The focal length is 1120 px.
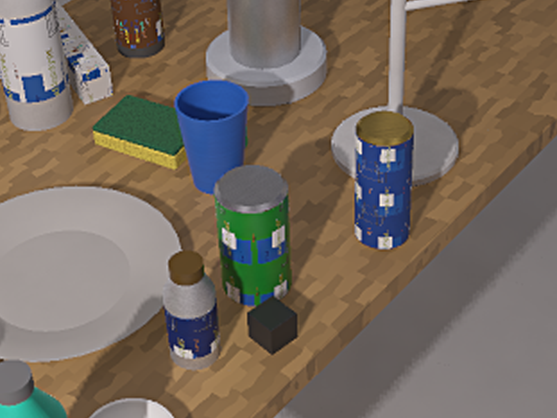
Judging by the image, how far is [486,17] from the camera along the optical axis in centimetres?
143.0

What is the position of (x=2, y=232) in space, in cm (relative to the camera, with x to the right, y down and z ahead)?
(-28.1, 2.5, 112.5)

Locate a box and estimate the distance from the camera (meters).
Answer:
(83, 61), 1.306 meters

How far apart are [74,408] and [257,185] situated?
0.249 metres

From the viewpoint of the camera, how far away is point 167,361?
3.288 feet

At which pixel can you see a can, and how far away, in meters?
(384, 180), 1.044 meters

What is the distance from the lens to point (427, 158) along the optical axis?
1.190m

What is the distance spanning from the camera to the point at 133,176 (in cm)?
120.6

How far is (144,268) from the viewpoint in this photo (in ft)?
3.550

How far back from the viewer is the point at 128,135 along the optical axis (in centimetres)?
122.1

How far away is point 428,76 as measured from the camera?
133.3 centimetres

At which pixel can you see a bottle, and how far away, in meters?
[190, 313], 0.948 meters

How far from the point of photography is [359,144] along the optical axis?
3.398ft

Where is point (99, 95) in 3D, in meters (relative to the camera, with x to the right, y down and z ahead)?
(-0.213, -0.134, 1.316)

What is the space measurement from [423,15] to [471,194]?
1.181 feet
